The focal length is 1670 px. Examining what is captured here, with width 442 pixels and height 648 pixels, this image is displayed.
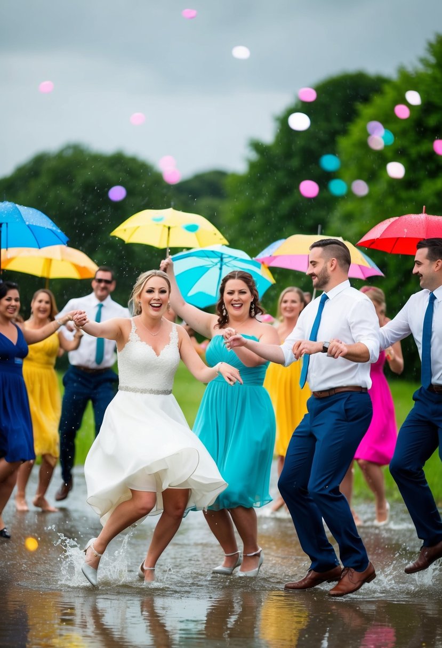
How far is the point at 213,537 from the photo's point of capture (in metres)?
16.1

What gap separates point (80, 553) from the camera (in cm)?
1220

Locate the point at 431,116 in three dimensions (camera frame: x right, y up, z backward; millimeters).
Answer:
(6731, 6620, -53342)

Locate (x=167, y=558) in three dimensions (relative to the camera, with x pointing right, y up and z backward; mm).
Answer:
(-441, -1939, -13810)

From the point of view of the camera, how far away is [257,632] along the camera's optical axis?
9030 mm

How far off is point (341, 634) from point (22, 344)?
6.60 meters

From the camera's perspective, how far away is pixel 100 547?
1113 centimetres

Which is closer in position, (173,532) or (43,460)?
(173,532)

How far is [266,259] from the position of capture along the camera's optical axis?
15.8 metres

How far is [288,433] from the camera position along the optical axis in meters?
18.3

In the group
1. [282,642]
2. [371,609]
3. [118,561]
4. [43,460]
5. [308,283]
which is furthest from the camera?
[308,283]

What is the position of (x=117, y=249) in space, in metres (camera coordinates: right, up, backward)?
(-3.44, 2.49, -55.49)

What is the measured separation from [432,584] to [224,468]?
176cm

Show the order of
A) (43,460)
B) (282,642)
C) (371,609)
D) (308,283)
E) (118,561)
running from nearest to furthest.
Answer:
1. (282,642)
2. (371,609)
3. (118,561)
4. (43,460)
5. (308,283)

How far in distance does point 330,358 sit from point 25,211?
4.38 m

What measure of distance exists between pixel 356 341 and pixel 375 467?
20.9ft

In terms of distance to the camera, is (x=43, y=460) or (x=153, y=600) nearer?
(x=153, y=600)

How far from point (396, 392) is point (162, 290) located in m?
44.1

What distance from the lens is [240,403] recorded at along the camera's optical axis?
41.8ft

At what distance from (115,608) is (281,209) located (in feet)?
229

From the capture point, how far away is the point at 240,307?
12.8 metres

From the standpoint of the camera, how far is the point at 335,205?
2911 inches
